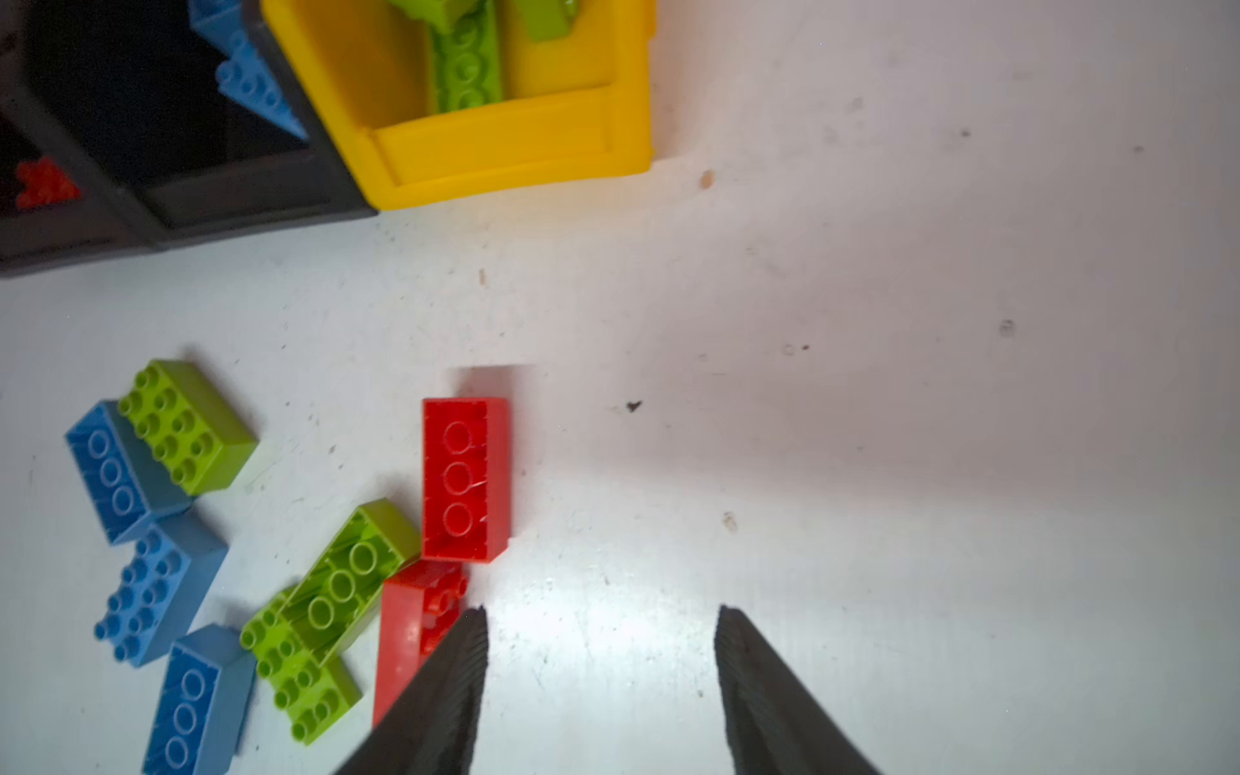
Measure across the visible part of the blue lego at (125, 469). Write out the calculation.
True size ≈ 3.8 cm
Endpoints: (90, 497), (150, 450)
Size in the image = √((150 − 90)² + (497 − 450)²) = 76 px
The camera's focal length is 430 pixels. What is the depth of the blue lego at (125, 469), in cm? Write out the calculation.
Depth = focal length × true size / size in the image = 430 × 3.8 / 76 = 21.5 cm
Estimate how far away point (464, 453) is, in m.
0.184
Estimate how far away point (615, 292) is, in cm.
19.5
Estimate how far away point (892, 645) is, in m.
0.167
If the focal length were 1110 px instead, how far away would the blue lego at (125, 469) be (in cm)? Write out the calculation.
Depth = focal length × true size / size in the image = 1110 × 3.8 / 76 = 55.5 cm
